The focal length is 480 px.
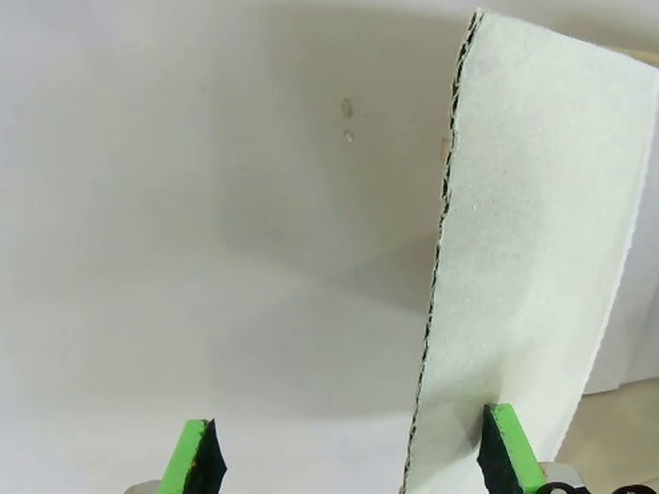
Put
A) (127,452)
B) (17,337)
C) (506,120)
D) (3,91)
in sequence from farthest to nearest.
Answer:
(127,452)
(17,337)
(3,91)
(506,120)

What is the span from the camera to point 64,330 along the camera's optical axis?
26.4cm

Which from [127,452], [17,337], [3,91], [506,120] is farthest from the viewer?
[127,452]

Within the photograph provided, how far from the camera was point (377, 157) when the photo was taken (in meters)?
0.248

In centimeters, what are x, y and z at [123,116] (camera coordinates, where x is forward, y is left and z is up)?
(22.2, 10.3, 6.7)

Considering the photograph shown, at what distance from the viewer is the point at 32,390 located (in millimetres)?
279

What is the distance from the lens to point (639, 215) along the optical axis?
0.277m

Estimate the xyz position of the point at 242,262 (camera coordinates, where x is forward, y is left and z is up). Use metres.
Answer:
(0.262, 0.047, -0.009)

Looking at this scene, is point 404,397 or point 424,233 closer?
point 424,233

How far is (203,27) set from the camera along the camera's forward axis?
0.691 ft

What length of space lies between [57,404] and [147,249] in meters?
0.142

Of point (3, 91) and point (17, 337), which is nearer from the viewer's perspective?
point (3, 91)

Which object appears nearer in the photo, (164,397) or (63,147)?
(63,147)

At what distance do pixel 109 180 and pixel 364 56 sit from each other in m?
0.144

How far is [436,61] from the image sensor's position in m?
0.231

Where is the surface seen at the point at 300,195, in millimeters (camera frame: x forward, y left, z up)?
(251, 15, 27)

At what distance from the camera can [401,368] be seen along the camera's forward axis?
304mm

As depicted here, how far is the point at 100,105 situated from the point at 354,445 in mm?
276

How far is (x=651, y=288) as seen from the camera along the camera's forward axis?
0.303m

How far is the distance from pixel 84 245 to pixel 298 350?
0.141 metres

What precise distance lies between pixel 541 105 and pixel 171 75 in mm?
173

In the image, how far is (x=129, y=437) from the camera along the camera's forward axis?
11.95 inches

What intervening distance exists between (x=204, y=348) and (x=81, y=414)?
4.38 inches
